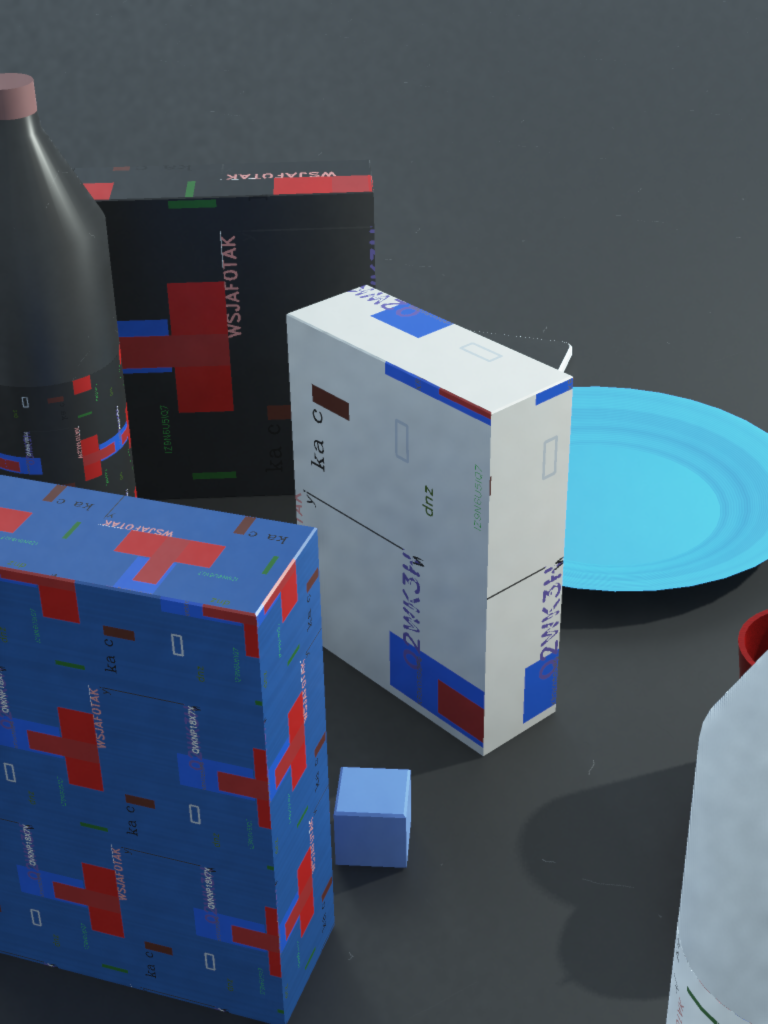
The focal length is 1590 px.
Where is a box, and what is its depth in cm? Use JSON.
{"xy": [433, 508], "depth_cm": 79.1}
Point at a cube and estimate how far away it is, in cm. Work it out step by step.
Position in the image: (372, 817)
Edges: (370, 865), (374, 768)
Apparent size = √((374 - 370)² + (865 - 768)²) = 97 px
True size ≈ 4.6 cm
Distance = focal length × true size / apparent size = 1590 × 4.6 / 97 = 75.4 cm
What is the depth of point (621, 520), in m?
1.029
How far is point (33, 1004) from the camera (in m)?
0.701
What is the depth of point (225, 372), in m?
1.020
